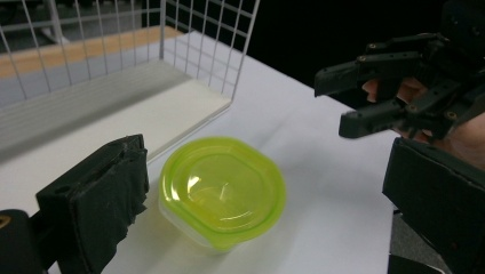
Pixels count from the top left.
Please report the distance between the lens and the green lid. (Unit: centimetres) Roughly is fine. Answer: approx. 21cm
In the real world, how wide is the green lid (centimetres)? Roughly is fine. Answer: approx. 10cm
